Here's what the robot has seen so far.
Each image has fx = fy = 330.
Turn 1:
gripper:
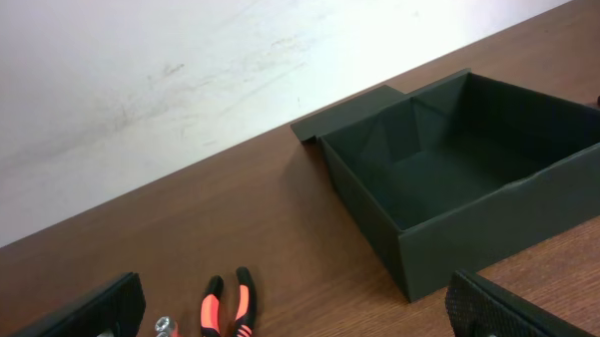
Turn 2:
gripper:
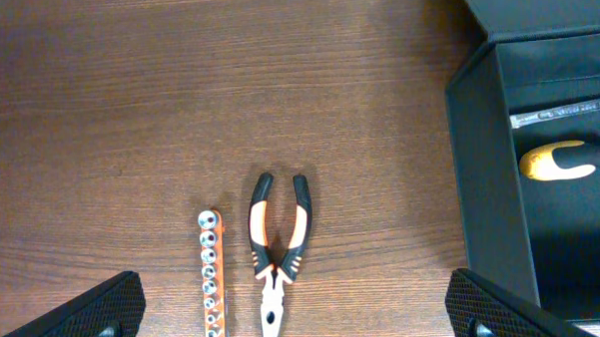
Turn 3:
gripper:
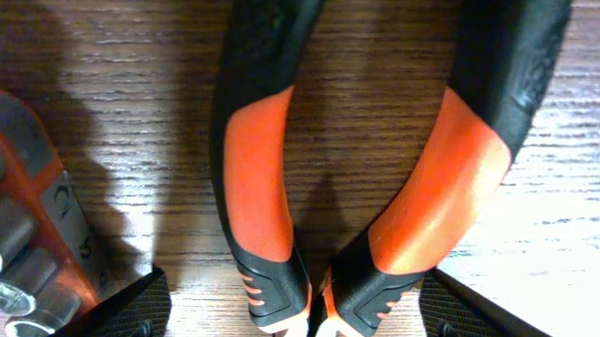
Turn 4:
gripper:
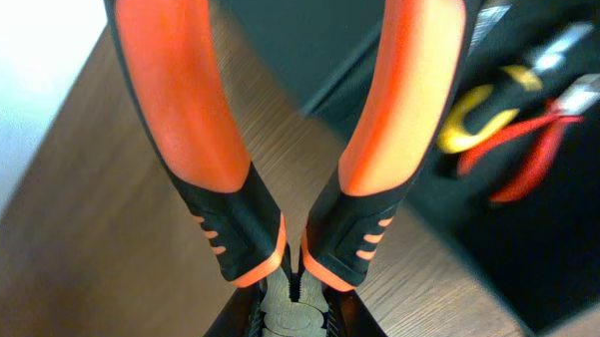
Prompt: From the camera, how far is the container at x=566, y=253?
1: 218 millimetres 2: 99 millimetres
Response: 1

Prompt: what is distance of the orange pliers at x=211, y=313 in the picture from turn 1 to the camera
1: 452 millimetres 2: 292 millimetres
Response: 2

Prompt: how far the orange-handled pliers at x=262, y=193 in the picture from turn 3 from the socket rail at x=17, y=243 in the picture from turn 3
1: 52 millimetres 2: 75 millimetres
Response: 1

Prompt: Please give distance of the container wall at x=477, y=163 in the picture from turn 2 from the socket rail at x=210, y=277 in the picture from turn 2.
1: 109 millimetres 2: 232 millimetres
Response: 2

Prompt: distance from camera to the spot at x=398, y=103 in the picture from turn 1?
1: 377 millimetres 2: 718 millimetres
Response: 1

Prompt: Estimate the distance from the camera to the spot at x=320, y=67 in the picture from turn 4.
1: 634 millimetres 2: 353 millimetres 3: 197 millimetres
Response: 3

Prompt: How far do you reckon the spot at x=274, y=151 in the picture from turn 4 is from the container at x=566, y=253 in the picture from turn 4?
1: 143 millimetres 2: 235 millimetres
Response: 2

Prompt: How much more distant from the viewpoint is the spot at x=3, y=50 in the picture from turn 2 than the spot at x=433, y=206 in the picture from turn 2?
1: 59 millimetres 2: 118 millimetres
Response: 1

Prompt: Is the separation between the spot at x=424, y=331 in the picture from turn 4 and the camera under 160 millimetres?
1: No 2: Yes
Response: 1

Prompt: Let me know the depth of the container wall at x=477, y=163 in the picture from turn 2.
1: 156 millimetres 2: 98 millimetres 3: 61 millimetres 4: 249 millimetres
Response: 4

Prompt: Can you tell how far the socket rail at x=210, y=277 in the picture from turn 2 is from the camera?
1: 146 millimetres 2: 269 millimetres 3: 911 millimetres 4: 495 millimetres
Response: 2

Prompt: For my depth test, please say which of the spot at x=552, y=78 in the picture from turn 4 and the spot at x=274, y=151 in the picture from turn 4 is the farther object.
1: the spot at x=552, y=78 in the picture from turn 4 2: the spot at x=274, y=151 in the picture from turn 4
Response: 2

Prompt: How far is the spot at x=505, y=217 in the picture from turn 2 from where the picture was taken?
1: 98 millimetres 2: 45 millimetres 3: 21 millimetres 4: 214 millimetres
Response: 4

